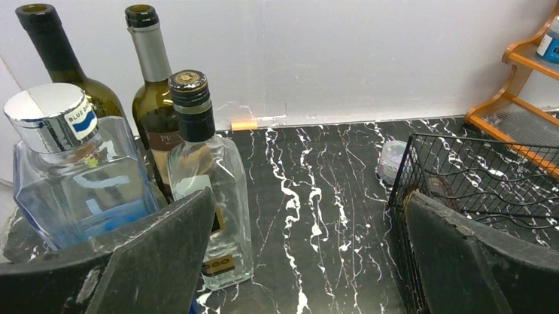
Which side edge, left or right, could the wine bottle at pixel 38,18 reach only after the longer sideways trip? Right.
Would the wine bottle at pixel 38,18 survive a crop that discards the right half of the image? Yes.
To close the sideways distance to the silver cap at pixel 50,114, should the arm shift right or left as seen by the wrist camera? Left.
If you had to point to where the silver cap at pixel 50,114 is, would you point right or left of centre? Left.
